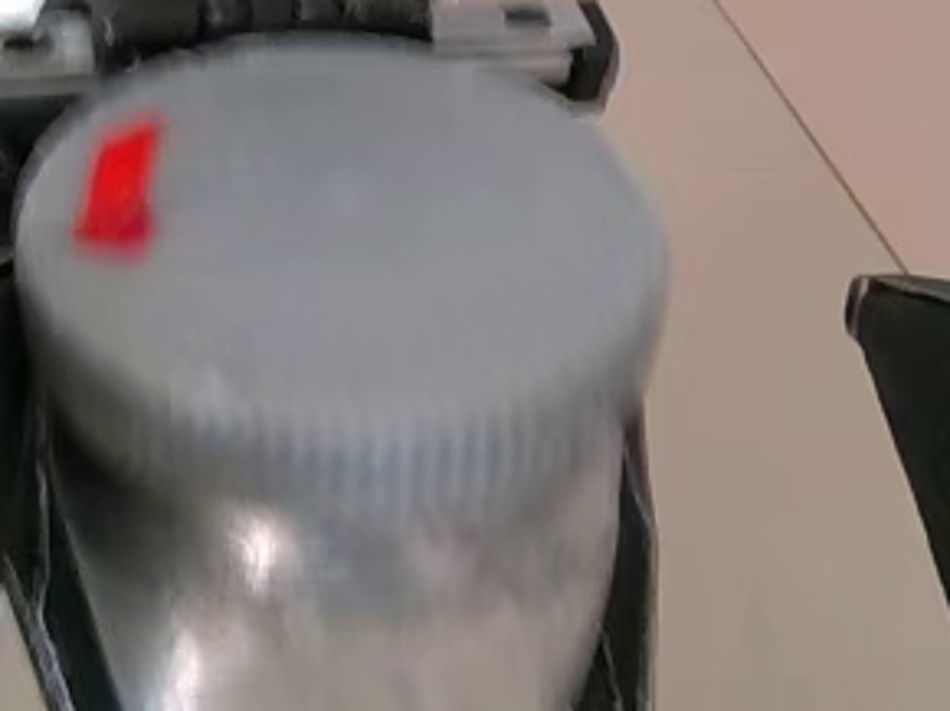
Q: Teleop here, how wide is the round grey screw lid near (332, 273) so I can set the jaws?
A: That'd be about 4.4 cm.
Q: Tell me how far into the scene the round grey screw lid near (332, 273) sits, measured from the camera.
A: About 8.6 cm.
